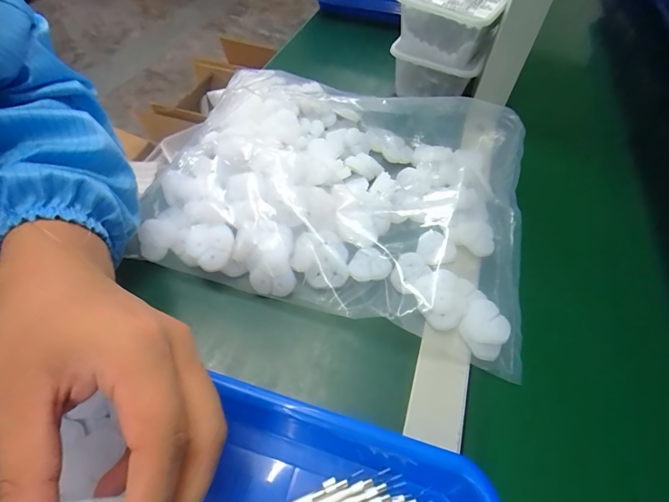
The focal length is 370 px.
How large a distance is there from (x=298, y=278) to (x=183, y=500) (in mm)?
190

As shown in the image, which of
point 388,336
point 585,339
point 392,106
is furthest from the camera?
point 585,339

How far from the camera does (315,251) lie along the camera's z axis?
0.330 m

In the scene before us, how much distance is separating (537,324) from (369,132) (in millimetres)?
537

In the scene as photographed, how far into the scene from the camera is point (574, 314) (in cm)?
67.7

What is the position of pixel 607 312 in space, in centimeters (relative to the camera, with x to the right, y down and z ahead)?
(46.5, 10.5, 63.2)

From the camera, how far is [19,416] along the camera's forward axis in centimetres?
15.0

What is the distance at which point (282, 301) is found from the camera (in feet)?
1.019

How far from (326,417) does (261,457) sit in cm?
5.4

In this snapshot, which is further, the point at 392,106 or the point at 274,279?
the point at 392,106

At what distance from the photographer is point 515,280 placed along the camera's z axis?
1.079 ft

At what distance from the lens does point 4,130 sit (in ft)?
0.796

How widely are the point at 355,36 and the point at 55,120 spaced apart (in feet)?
1.580

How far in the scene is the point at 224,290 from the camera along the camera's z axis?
31.7 cm

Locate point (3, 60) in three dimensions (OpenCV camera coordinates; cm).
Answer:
(-21.5, -12.4, 24.1)

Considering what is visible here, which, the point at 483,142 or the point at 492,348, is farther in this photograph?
the point at 483,142

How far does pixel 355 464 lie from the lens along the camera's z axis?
0.243 m

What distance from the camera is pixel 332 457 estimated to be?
0.246 meters

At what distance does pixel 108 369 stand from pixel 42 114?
0.201 metres

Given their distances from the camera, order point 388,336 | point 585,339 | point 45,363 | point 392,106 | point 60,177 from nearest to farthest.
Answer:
point 45,363 < point 60,177 < point 388,336 < point 392,106 < point 585,339

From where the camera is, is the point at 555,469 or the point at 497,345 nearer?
the point at 497,345

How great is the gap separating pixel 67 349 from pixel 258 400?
0.121m

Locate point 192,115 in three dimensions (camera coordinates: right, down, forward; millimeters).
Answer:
(-317, -303, 827)
